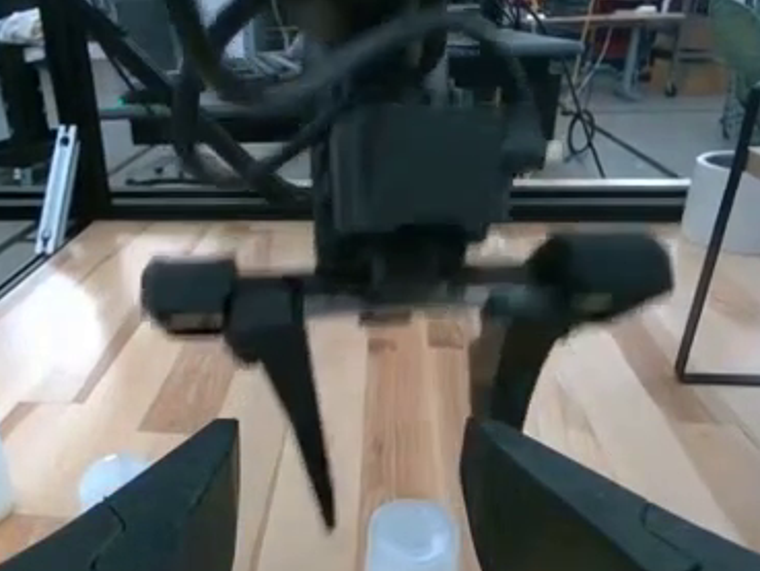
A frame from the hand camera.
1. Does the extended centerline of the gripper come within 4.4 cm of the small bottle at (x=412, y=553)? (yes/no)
no
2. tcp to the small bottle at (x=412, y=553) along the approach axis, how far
approx. 8.7 cm
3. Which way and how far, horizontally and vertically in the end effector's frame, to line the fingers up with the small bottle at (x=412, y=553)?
3.1 cm to the right / 8.8 cm down
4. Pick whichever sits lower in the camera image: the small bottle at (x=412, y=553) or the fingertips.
the small bottle at (x=412, y=553)
